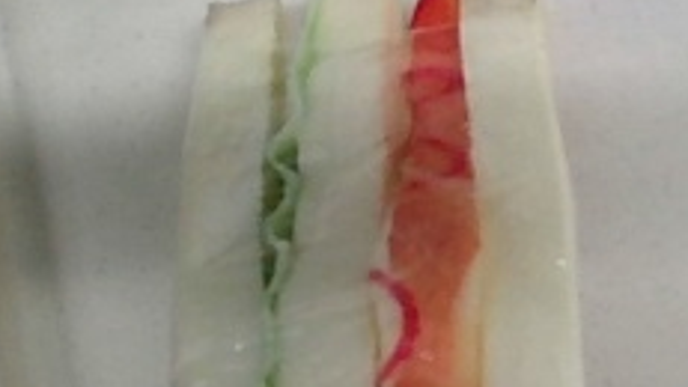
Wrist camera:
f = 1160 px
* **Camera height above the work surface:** 204 millimetres
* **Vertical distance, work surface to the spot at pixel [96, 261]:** 0 millimetres
